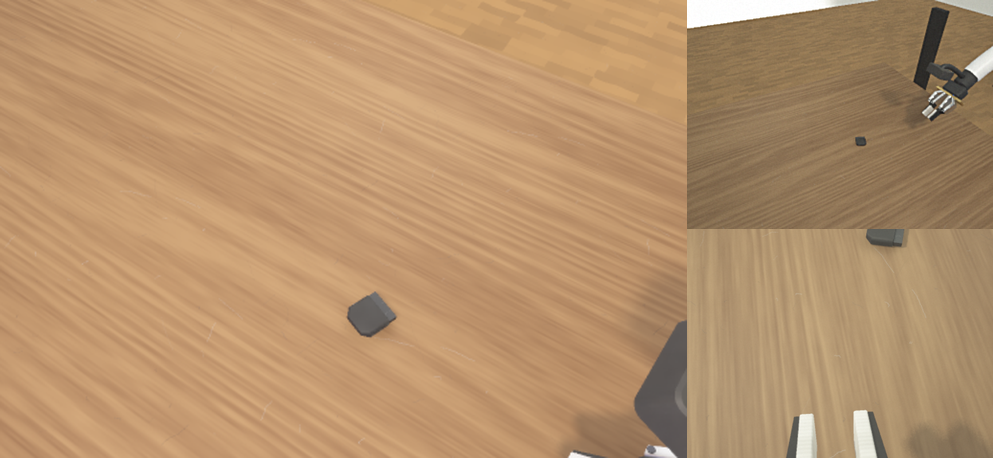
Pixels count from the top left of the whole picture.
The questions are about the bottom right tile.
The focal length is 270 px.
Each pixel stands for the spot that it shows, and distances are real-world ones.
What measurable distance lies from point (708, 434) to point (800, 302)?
13.9 centimetres

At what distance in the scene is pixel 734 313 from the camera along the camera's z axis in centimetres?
25.4

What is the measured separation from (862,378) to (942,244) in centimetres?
15.4

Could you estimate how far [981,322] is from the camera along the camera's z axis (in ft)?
0.775

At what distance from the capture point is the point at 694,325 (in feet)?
0.830

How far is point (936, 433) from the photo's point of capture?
21.2cm

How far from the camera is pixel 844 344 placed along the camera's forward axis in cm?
23.8

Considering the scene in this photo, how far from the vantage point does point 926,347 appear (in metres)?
0.232

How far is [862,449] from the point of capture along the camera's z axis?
102 millimetres

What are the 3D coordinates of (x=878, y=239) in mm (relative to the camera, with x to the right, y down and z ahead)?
(37, -101, 257)

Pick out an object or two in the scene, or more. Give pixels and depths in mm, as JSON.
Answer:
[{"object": "plug", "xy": [885, 230], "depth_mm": 258}]

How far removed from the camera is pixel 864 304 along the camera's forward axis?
0.814ft

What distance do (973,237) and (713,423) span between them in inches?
11.59

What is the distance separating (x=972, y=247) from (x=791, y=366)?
0.206 metres

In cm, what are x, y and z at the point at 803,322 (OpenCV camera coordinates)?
(-3.4, -1.9, 24.7)

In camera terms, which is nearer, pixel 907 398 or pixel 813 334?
pixel 907 398
